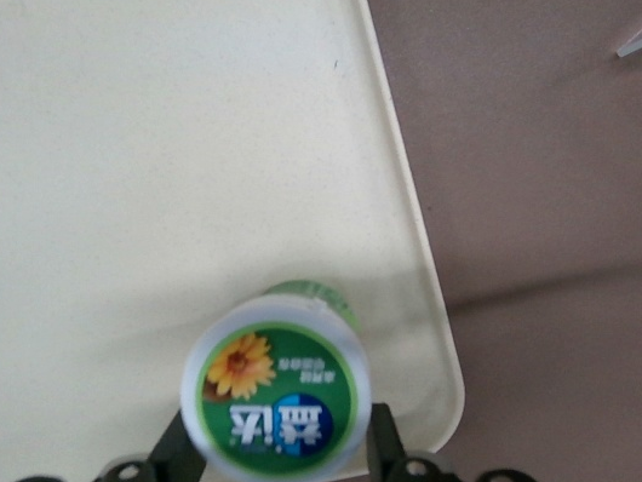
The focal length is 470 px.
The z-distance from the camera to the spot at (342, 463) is 5.3 inches.
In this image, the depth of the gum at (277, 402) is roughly 5.2 inches.
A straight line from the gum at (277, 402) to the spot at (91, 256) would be 5.4 inches long.
